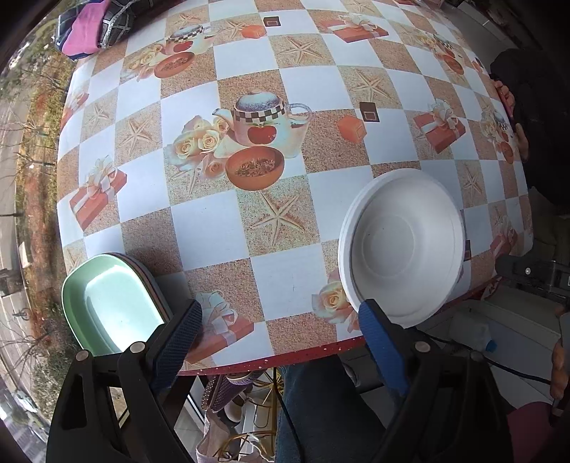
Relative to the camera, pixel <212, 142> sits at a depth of 18.6cm.
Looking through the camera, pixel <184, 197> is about 19.0cm away.
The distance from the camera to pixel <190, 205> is 19.1cm.
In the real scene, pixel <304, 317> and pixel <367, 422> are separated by 20.0cm, point to point.
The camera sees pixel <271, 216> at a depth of 19.5cm.
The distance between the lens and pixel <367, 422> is 20.8cm.
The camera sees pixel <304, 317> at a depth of 20.4cm.
